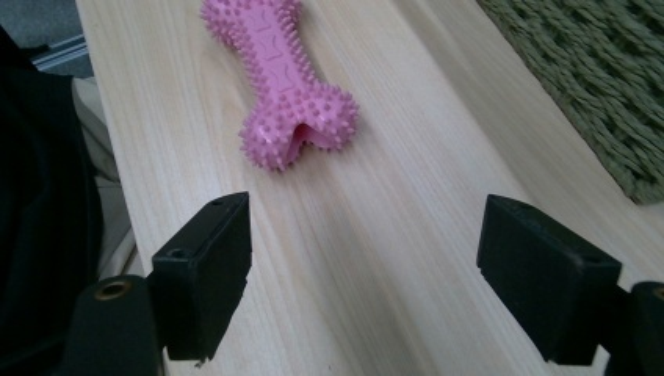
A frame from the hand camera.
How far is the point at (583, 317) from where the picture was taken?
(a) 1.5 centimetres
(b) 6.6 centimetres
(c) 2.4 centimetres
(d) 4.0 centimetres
(b)
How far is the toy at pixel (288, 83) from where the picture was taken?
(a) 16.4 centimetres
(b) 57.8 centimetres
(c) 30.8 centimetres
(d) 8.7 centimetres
(a)
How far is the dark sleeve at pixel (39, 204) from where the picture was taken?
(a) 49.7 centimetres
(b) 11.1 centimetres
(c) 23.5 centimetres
(c)
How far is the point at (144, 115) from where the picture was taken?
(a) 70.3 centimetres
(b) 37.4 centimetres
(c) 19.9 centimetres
(c)
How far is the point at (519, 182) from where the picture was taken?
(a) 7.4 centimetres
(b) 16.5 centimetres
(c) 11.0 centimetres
(b)
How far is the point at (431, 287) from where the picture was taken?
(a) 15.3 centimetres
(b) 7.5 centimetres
(a)
